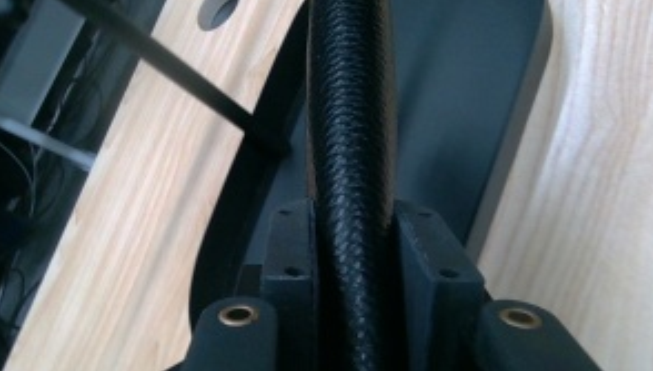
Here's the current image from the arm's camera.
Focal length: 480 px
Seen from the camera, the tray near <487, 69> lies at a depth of 10.5 in.
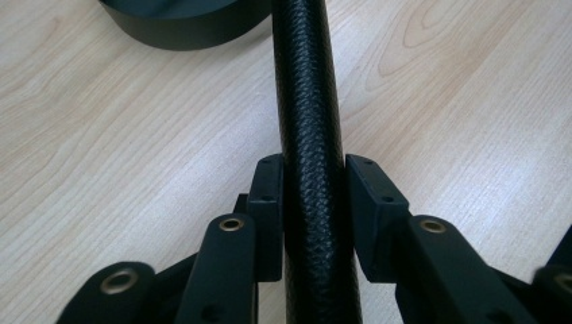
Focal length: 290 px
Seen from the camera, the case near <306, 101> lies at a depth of 4.1 in.
